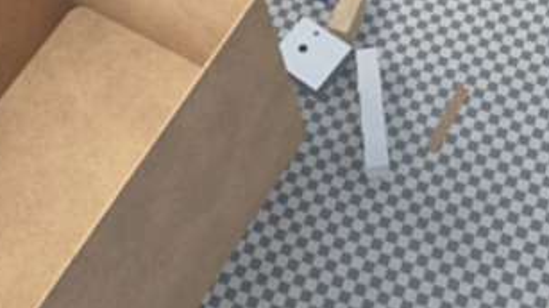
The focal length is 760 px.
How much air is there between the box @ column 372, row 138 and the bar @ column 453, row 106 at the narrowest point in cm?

3.8 cm

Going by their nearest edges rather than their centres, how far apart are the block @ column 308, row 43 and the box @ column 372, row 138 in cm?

0.8 cm

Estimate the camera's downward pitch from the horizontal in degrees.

69°

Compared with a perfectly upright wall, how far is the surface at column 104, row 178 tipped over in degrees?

90°

